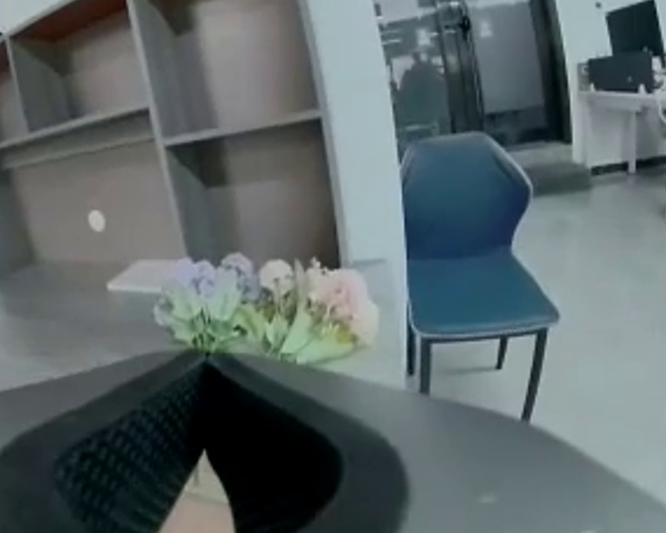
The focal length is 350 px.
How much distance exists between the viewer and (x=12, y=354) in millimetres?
407

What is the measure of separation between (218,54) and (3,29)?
58.9cm

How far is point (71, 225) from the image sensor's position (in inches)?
26.91

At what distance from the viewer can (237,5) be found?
0.465m

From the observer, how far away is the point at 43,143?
22.72 inches

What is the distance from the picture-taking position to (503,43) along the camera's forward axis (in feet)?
8.846

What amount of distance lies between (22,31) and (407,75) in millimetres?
3002

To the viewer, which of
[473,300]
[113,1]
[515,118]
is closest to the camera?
[113,1]

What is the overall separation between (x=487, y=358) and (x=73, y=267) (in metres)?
1.427

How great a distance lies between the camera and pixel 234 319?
44.4 cm

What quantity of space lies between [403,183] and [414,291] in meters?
0.339

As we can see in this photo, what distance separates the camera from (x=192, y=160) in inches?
21.67

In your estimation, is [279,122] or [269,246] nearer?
[279,122]

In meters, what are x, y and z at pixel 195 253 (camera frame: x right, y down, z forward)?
(-0.230, -0.016, 0.569)

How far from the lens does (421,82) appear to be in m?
2.857

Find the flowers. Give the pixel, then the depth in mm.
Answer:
(269,307), 463 mm

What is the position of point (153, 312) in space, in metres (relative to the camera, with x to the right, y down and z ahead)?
(-0.289, 0.088, 0.538)

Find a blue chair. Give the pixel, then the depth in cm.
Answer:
(480,232), 121.6 cm

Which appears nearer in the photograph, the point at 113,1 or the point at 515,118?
the point at 113,1

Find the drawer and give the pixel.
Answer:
(190, 527)
